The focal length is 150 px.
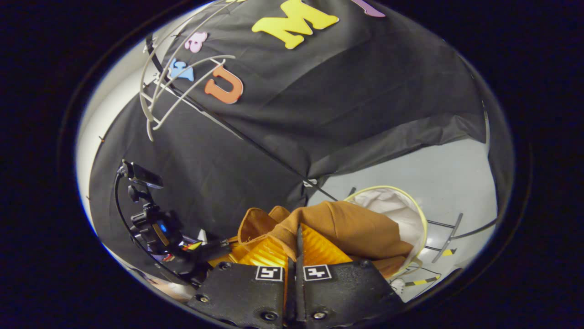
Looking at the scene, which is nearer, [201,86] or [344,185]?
[201,86]

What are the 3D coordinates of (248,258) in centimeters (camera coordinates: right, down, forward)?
(-3.2, 7.4, 8.4)

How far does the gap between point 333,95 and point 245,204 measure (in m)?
1.12

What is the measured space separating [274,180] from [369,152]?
29.58 inches

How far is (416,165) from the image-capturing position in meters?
0.66

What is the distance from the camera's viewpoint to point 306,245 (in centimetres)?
10.1

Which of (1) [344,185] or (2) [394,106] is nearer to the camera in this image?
(2) [394,106]

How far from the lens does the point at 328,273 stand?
61 mm

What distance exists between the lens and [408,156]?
73.5 cm

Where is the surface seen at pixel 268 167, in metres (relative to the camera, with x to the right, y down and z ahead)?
(-0.183, -0.007, 1.105)

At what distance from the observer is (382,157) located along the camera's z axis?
0.85m

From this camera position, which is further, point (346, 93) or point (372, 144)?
point (372, 144)

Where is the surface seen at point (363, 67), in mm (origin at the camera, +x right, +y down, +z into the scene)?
(331, -537, 482)

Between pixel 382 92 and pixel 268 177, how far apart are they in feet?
3.32

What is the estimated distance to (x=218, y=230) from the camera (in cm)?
109.4

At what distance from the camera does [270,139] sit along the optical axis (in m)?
1.05

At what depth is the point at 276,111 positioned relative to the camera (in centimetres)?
84.4

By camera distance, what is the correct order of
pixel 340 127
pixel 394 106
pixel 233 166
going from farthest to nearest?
pixel 233 166 > pixel 340 127 > pixel 394 106

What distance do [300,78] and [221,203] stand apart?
1184 millimetres

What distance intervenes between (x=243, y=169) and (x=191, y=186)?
0.50m

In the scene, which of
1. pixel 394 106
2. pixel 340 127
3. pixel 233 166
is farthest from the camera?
pixel 233 166

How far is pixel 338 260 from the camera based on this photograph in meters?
0.08

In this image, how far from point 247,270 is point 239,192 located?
1.15 meters
